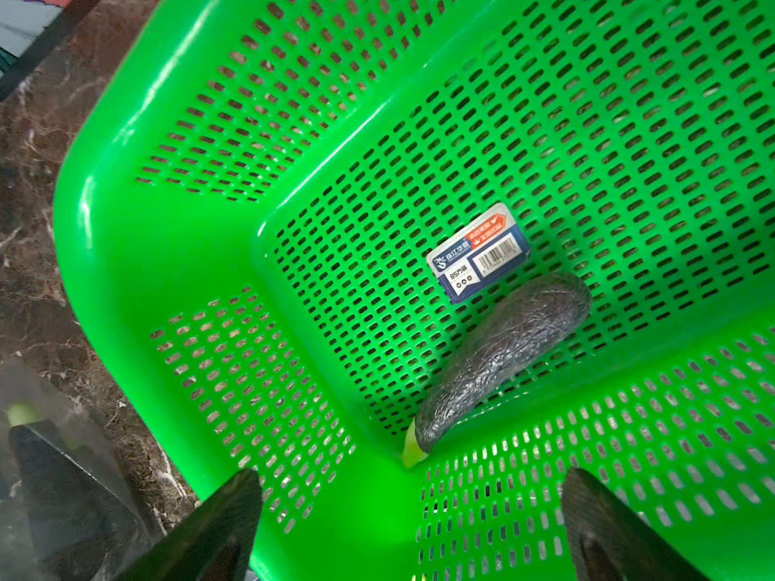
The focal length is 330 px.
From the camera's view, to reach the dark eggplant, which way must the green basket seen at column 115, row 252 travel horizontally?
right
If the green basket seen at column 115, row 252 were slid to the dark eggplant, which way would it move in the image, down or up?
down
